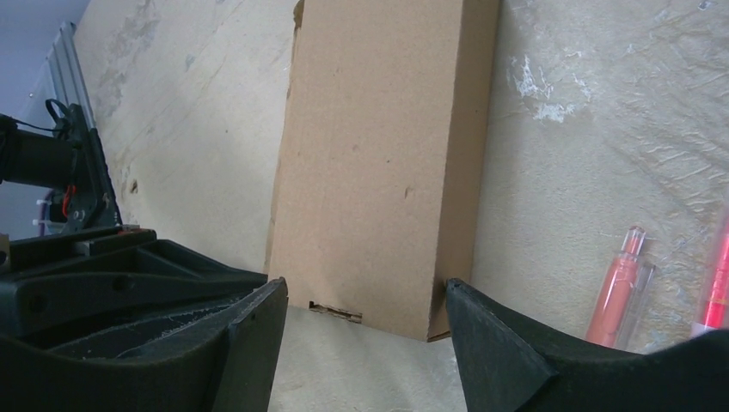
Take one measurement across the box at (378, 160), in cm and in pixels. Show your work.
True span ≈ 10.3 cm
Edges: (280, 150), (480, 172)
Apparent span = √((480 - 280)² + (172 - 150)²) = 201 px
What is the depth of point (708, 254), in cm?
13.8
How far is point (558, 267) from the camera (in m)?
0.166
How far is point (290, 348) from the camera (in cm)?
24.6
